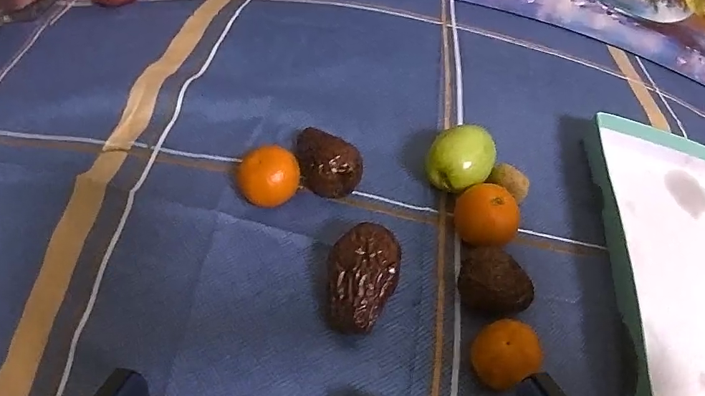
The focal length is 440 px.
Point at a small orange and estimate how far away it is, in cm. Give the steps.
Pixel: (269, 175)
Opposite edges: (239, 191), (298, 161)
Apparent size = √((298 - 239)² + (191 - 161)²) = 66 px
Real size ≈ 3.7 cm
Depth = focal length × real size / apparent size = 440 × 3.7 / 66 = 24.7 cm
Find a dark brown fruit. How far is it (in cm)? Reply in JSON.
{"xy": [329, 162], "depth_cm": 24.2}
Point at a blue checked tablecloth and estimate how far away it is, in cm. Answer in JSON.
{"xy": [49, 184], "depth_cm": 25.6}
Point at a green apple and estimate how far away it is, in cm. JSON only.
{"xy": [461, 157], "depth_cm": 24.2}
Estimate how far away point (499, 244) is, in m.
0.231
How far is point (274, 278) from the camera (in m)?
0.230
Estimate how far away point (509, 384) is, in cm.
18.6
